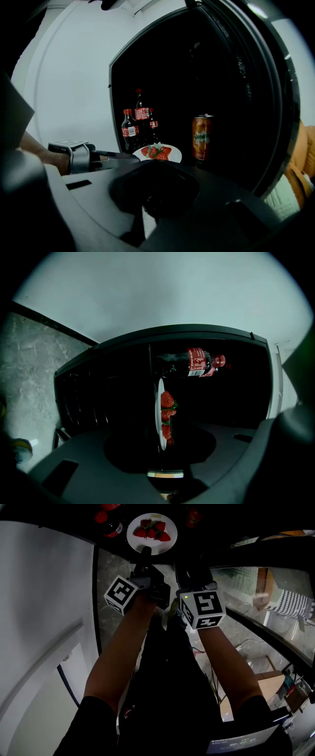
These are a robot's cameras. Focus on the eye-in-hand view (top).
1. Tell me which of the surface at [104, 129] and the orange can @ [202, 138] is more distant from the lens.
The surface at [104, 129]
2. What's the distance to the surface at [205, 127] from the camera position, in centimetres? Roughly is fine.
15 cm
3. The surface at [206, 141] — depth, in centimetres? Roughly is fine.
15 cm
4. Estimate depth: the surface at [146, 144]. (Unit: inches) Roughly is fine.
11 in
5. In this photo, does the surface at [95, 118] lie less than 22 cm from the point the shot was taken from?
Nope
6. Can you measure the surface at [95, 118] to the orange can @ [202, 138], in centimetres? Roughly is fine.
64 cm
